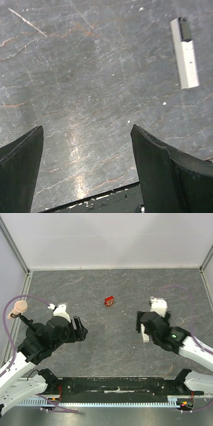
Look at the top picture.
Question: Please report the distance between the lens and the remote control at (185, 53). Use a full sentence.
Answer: In camera coordinates, the remote control at (185, 53) has a depth of 40.9 cm.

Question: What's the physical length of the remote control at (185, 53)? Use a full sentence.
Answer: Along its longest axis, the remote control at (185, 53) measures 15.6 cm.

